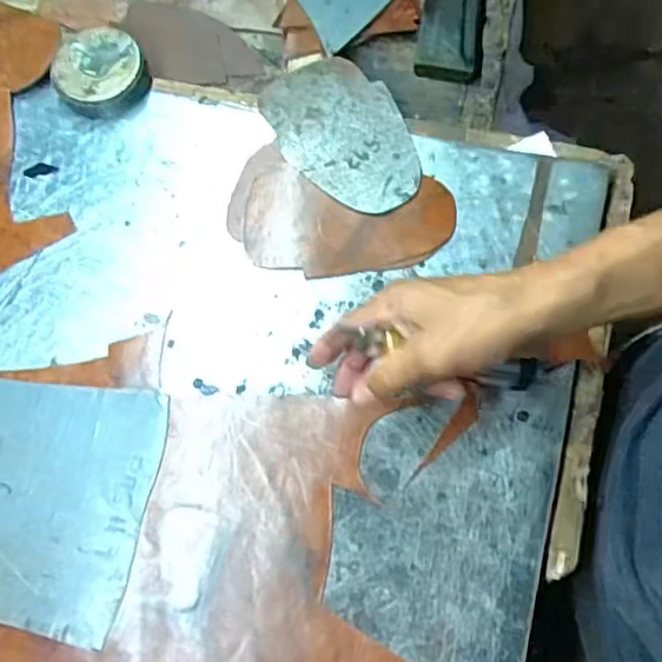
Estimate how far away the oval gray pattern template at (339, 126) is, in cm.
53.2
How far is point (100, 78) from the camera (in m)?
0.544
